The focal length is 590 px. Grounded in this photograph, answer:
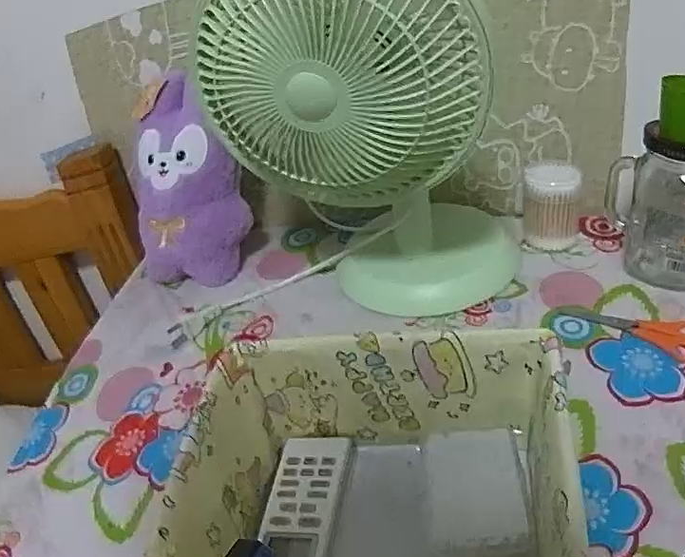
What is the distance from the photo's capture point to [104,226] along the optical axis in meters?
0.680

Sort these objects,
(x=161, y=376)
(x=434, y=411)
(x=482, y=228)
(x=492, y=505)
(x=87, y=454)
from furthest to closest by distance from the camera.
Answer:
(x=482, y=228), (x=161, y=376), (x=87, y=454), (x=434, y=411), (x=492, y=505)

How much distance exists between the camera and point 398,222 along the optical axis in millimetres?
523

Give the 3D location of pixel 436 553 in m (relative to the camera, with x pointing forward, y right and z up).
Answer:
(0.279, 0.046, -0.144)

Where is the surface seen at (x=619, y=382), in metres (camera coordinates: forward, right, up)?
(0.386, 0.201, -0.073)

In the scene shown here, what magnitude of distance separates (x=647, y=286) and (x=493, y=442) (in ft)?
0.836

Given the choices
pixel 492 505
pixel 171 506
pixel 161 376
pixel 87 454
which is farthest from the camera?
pixel 161 376

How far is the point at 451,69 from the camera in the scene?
342 mm

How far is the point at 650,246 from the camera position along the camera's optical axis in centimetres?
45.0

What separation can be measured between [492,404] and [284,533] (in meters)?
0.146

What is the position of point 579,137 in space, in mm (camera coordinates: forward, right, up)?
(554, 233, 153)

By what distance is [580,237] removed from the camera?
55.7 centimetres

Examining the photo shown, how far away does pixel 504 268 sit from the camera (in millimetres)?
512

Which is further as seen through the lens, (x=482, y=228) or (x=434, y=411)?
(x=482, y=228)

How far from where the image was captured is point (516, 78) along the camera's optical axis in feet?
1.767

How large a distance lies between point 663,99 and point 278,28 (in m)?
0.293

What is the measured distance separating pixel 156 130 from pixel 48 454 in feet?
1.070

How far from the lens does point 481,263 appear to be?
510mm

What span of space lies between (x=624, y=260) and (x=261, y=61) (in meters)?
0.373

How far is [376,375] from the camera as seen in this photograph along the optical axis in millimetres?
340

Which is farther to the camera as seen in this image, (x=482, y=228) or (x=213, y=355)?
(x=482, y=228)

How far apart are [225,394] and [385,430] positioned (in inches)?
4.08
